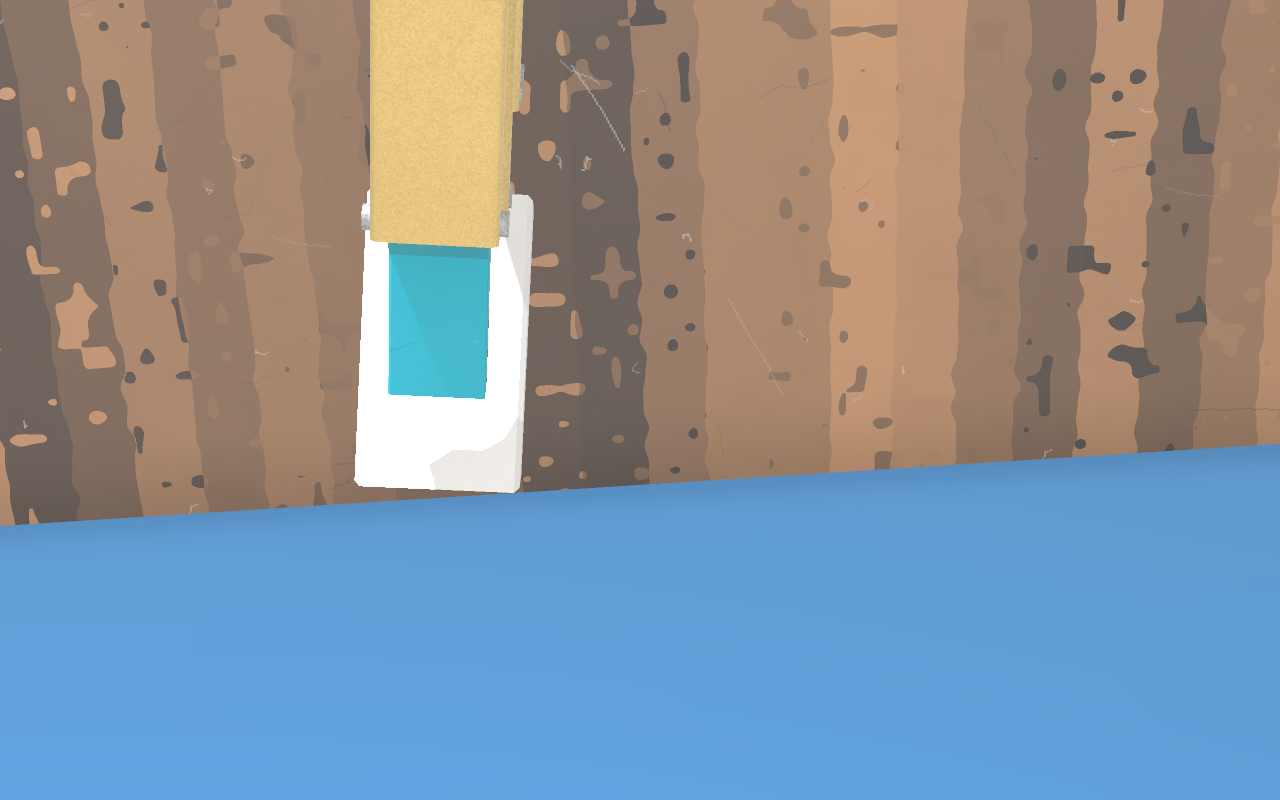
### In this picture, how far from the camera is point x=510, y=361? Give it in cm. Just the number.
38.1

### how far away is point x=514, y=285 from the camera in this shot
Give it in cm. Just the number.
38.0

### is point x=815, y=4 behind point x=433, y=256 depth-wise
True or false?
True.

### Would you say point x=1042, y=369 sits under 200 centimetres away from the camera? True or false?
True.

